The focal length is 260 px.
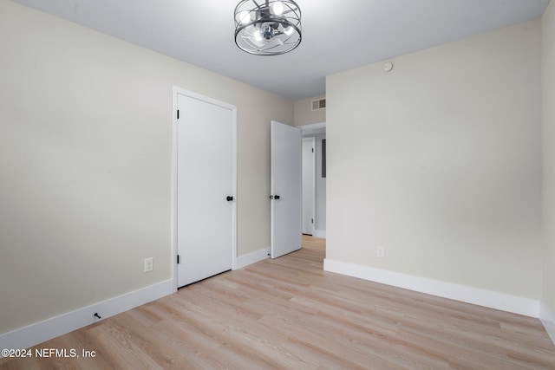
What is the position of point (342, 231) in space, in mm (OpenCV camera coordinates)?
(829, 593, 3318)

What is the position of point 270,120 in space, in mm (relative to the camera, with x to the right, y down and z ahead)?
(-102, -1016, 4094)

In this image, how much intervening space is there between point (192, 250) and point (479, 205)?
2993 mm

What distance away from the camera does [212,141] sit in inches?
127

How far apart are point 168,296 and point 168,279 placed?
0.17 meters

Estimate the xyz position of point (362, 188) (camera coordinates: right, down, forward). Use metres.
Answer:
(1.03, 0.04, 3.16)

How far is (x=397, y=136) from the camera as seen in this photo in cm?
293

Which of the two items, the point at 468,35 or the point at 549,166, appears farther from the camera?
the point at 468,35

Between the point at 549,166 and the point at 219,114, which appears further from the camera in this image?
the point at 219,114

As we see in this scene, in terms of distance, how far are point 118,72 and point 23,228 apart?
1492 mm

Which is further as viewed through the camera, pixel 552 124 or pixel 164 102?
pixel 164 102

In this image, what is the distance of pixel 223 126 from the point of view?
11.1 ft

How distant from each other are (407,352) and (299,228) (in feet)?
9.27

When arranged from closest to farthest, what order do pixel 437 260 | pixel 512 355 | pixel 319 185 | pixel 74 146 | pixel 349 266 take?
pixel 512 355
pixel 74 146
pixel 437 260
pixel 349 266
pixel 319 185

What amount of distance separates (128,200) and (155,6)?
1648 mm

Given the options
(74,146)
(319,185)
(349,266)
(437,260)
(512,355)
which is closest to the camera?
(512,355)

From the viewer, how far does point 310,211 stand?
19.1 feet

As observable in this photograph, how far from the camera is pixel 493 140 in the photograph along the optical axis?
2.41m

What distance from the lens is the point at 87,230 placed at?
2.20m

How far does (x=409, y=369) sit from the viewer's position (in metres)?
1.62

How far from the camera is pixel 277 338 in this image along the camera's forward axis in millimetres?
1958

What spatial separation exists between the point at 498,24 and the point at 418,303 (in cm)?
262

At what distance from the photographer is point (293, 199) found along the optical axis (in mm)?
4336
